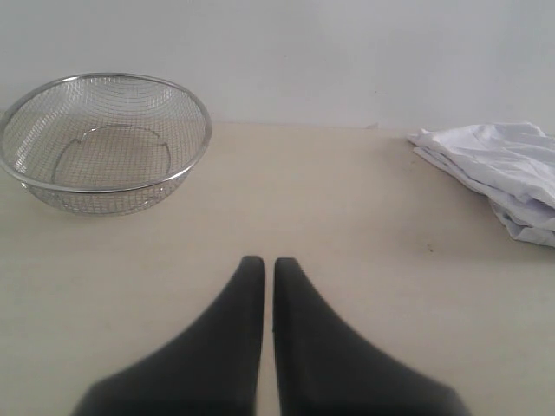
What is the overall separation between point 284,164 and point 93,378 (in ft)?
1.247

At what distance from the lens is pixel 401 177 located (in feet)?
2.037

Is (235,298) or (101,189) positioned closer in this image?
(235,298)

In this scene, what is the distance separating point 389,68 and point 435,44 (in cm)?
7.5

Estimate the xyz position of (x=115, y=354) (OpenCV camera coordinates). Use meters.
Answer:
(-0.118, 0.122, 0.317)

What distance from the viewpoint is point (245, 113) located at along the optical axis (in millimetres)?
711

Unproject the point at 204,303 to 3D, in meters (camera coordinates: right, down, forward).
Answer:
(-0.062, 0.099, 0.370)

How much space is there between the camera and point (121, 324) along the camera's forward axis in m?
0.342

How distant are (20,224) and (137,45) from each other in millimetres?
311

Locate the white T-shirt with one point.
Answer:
(503, 169)

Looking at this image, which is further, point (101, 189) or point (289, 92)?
point (289, 92)

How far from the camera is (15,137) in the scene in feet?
1.609

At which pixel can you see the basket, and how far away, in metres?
(105, 143), 0.592 metres

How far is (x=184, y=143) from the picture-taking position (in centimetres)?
60.9

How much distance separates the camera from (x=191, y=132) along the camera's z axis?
62.7 centimetres

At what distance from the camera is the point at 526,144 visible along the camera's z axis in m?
0.692

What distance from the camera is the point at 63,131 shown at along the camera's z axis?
1.941 feet

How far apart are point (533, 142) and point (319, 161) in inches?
14.20
